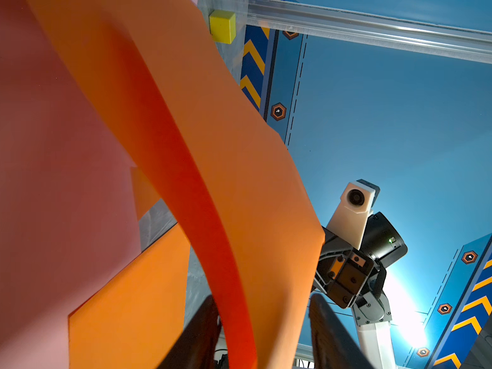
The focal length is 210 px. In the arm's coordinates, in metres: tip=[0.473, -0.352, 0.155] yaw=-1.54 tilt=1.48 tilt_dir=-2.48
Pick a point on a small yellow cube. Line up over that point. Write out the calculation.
Small yellow cube: at (221, 26)
Going straight down, the gripper lands at: (266, 305)
Error right in the picture ≈ 0.276 m (as if seen from straight overhead; perspective puts the point's pixel left of the landing spot)
Error up in the picture ≈ -0.156 m (as if seen from straight overhead; perspective puts the point's pixel above the landing spot)
Picture right, in the arm's axes = (cos(yaw), sin(yaw)) = (cos(-1.54), sin(-1.54)) = (0.031, -1.000)
Picture up, in the arm's axes = (-sin(yaw), cos(yaw)) = (1.000, 0.031)
Move = error right × picture right + error up × picture up = 0.276 × (0.031, -1.000) + (-0.156) × (1.000, 0.031) = (-0.147, -0.281) m
Target = tip + move = (0.473, -0.352) + (-0.147, -0.281) = (0.326, -0.633) m
Length of the move = √((-0.147)² + (-0.281)²) = 0.317 m
Lined up already (within 0.02 m)? 0.317 ≥ 0.02, so no
